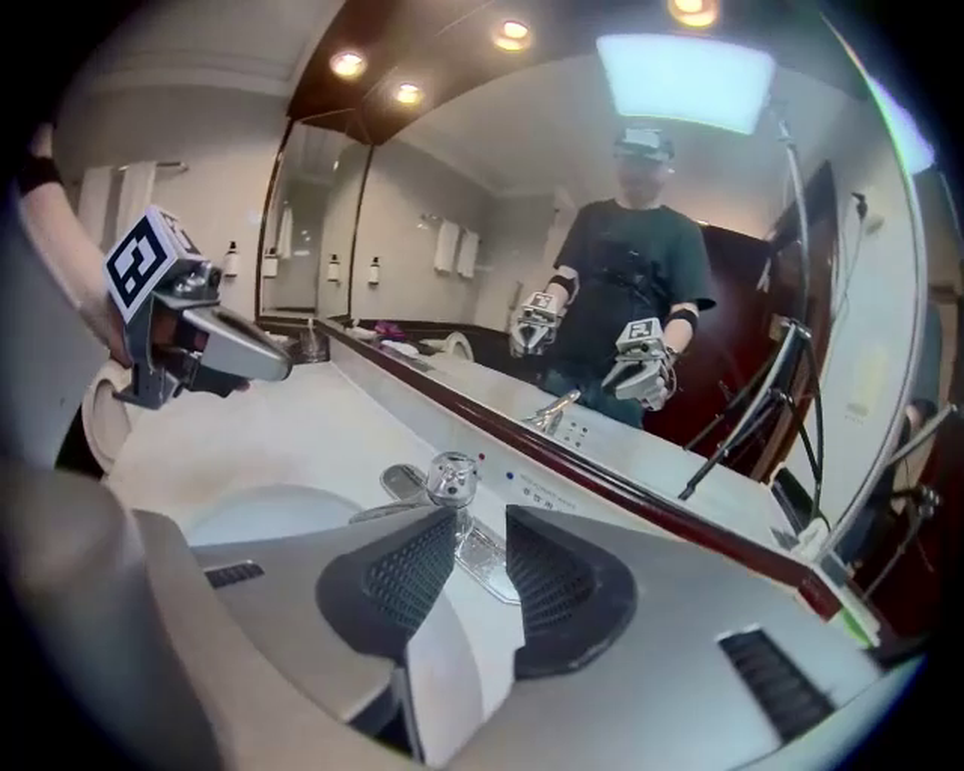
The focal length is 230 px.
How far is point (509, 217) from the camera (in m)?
1.68
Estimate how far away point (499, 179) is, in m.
1.53
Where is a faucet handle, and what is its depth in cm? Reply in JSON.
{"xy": [449, 485], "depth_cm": 21.9}
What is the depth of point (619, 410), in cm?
70.5
